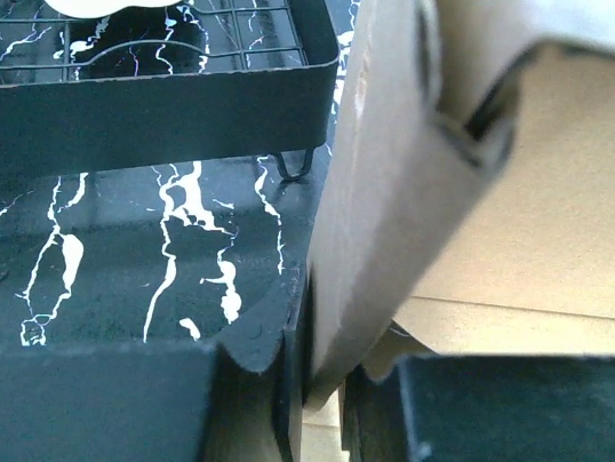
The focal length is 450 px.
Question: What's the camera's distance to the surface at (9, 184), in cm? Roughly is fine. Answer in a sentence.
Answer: The camera is 22cm from the surface at (9, 184).

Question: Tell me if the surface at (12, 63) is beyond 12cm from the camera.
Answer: Yes

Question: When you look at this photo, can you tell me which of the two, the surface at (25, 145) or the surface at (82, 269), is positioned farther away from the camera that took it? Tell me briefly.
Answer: Farther: the surface at (82, 269)

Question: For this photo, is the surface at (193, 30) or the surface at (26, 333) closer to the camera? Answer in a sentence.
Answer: It's the surface at (26, 333).

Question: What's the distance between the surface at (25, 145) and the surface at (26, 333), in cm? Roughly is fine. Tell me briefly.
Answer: Best guess: 8cm.

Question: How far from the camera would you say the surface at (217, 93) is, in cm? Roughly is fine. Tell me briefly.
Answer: Estimated at 17cm.

